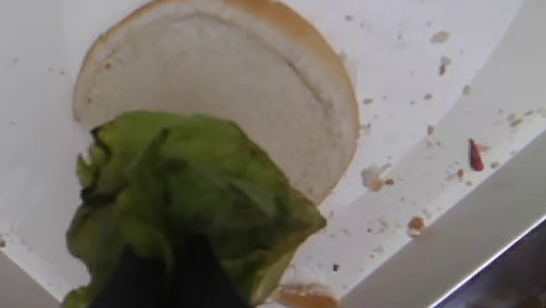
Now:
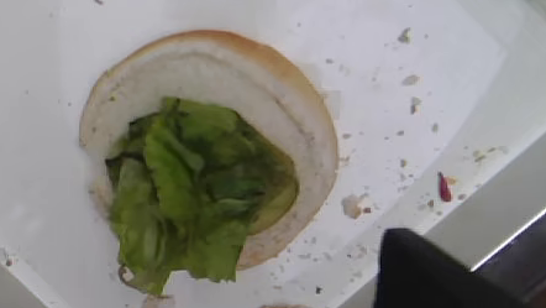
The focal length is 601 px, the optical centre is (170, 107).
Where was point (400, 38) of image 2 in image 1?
out of view
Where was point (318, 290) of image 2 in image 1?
[334, 267]
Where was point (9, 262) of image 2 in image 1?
[2, 243]
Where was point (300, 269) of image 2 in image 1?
[316, 245]
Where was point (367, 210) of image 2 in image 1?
[389, 182]
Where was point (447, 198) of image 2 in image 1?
[478, 167]
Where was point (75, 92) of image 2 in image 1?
[68, 58]
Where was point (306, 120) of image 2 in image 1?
[324, 84]
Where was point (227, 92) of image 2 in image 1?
[235, 55]
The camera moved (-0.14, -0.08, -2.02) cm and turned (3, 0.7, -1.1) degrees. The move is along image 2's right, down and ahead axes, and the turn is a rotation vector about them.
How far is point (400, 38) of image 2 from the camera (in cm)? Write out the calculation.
In image 1: out of view, so can't triangulate
Estimated depth ≈ 21.7 cm
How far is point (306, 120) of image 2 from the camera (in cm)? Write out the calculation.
In image 1: (324, 84)
Lens distortion: small
Corrected for the turn = (324, 84) rotated by (-3, -0.7, 1.1) degrees = (316, 118)
Disparity in x = 316 - 306 = 10 px
Pixels from centre = 316 - 170 = 146 px
Depth = (focal length * move right - pixels from centre * move ahead) / disparity = (601 * (-0.14) - 146 * (-2.02)) / 10 = (-84.14 - (-294.92)) / 10 = 210.78 / 10 = 21.1 cm
